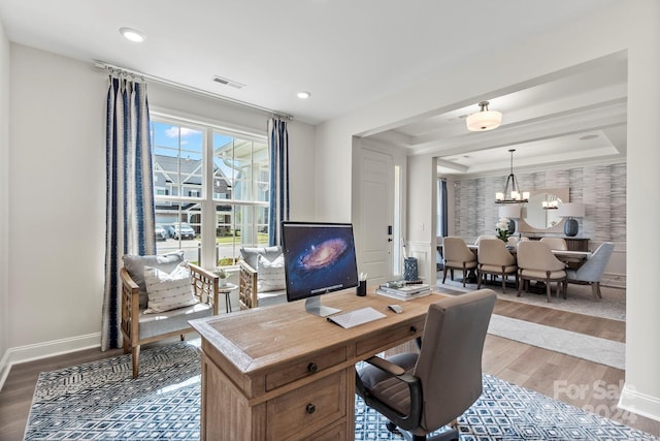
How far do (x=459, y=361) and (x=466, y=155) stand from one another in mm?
5968

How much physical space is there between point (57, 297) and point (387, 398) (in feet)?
10.0

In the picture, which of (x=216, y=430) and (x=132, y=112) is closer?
(x=216, y=430)

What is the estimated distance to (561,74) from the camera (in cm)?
237

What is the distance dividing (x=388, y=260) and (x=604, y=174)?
5.40m

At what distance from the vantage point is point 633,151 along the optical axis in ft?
6.59

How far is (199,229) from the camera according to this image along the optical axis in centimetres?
369

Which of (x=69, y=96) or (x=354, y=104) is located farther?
(x=354, y=104)

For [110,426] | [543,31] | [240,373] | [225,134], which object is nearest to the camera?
[240,373]

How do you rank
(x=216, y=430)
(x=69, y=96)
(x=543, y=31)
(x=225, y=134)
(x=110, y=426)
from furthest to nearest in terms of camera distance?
(x=225, y=134)
(x=69, y=96)
(x=543, y=31)
(x=110, y=426)
(x=216, y=430)

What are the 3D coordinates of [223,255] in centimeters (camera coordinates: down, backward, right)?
(45, -387, -136)

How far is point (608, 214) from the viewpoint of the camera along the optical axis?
6.43 meters

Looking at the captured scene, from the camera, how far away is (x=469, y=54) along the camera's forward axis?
2691 millimetres

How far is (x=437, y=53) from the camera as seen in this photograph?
8.81 feet

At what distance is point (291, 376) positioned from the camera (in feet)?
3.70

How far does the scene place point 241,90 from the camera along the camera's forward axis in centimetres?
349

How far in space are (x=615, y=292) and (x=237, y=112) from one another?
23.1 feet

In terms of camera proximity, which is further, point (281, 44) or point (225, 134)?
point (225, 134)

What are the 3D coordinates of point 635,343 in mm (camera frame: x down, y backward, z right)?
(807, -1999, 2010)

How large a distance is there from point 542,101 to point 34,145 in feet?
17.0

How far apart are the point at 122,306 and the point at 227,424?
216 cm

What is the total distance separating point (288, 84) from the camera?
3340 millimetres

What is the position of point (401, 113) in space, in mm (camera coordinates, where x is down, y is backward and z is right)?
(-1207, -3424, 807)
